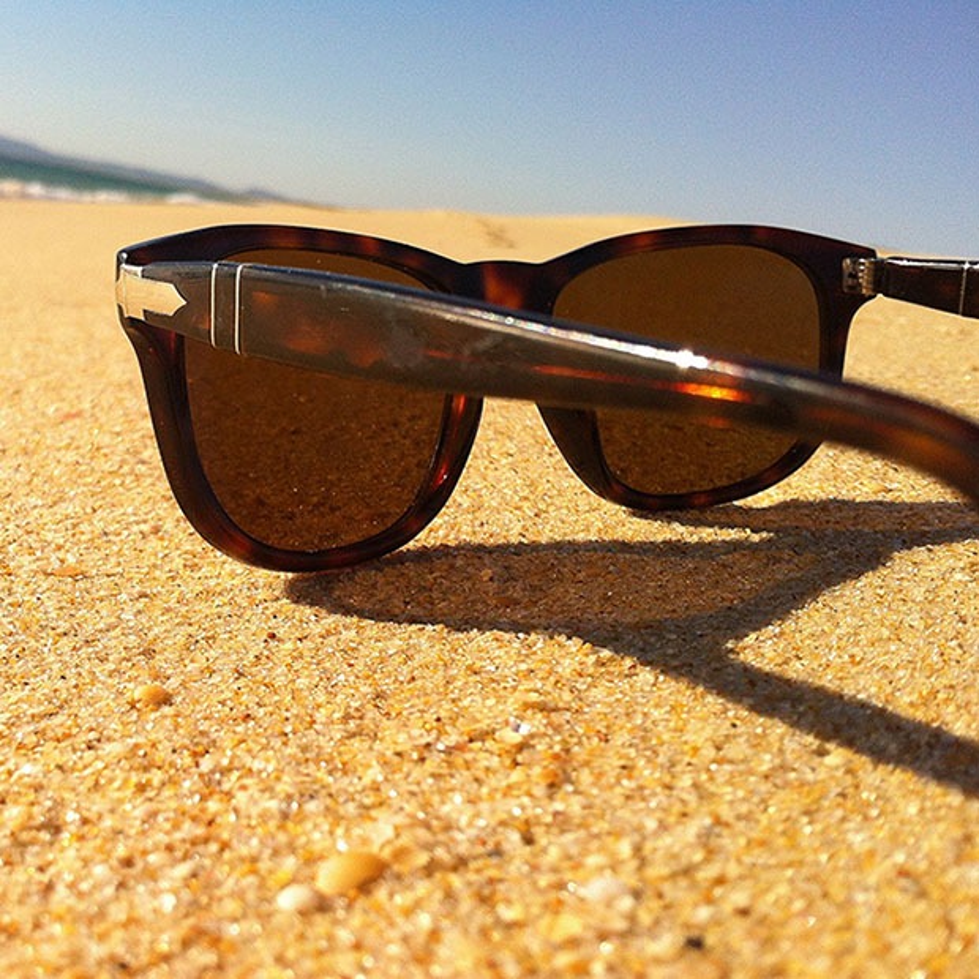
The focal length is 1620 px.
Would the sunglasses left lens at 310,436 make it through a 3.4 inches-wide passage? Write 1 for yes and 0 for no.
1
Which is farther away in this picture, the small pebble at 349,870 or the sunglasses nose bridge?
The sunglasses nose bridge is farther.
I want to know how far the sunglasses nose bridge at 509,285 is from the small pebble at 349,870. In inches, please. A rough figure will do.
Looks like 5 inches.
